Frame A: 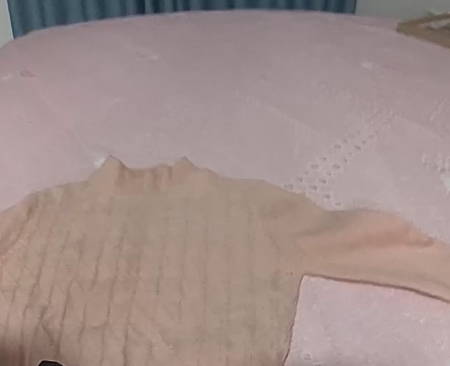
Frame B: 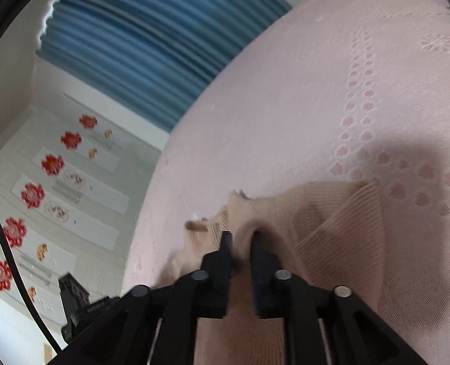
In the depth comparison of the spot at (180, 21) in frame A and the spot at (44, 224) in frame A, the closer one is the spot at (44, 224) in frame A.
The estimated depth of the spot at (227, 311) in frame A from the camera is 40.7 centimetres.
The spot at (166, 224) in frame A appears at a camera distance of 53.0 centimetres.
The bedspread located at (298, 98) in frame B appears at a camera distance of 29.5 centimetres.
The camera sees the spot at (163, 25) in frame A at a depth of 142.7 centimetres.
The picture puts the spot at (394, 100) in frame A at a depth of 85.4 centimetres.
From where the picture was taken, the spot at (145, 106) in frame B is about 194.7 centimetres away.
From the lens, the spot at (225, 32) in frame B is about 138.1 centimetres away.
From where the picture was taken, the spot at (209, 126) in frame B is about 65.0 centimetres away.
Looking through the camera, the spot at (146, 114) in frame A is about 80.7 centimetres away.
